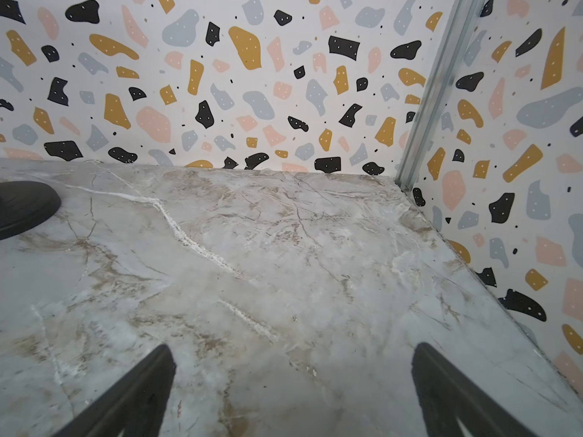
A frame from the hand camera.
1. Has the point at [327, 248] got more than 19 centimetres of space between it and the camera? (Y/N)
Y
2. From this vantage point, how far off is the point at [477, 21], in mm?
Around 379 millimetres.
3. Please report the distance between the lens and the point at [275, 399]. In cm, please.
Its depth is about 17.9 centimetres.
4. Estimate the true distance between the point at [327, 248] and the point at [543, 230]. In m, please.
They're about 0.254 metres apart.
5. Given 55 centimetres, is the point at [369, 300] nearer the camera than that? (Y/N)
Y
